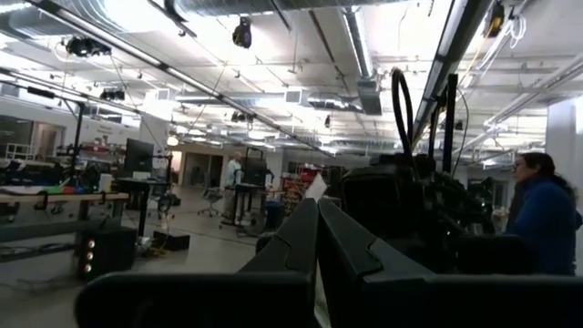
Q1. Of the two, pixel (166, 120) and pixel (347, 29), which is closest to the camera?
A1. Pixel (347, 29), by the look of it.

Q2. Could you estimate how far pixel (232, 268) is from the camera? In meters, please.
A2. About 3.70 m.

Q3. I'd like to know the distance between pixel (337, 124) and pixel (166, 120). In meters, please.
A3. Approximately 3.26 m.

